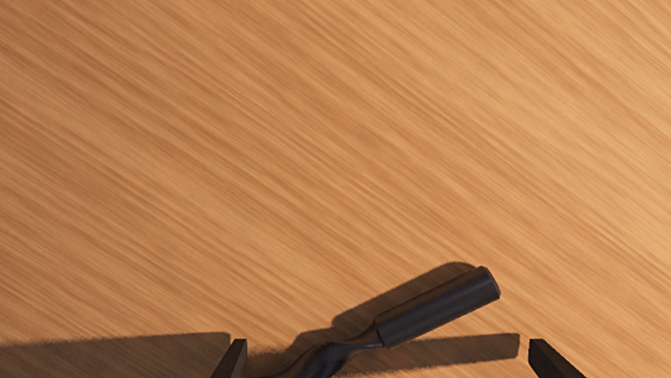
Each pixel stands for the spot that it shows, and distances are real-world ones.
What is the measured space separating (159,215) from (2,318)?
61 mm

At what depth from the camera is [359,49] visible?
0.406 ft

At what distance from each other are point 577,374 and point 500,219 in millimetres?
44

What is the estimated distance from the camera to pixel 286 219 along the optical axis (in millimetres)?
133

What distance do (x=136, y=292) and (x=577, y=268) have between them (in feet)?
0.441

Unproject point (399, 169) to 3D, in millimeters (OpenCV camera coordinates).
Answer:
(19, -6, 130)

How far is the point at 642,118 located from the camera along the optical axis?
0.416 ft

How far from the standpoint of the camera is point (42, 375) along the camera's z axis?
5.67 inches

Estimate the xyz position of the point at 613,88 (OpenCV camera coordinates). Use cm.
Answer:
(7.8, -2.8, 12.5)

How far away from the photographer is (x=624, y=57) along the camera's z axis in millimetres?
124

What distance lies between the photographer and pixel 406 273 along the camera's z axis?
0.447ft

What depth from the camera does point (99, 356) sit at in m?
0.143

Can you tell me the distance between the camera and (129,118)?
128 mm

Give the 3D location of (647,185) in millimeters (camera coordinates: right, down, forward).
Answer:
(91, -1, 131)

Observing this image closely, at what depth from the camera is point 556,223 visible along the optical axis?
13.3 centimetres
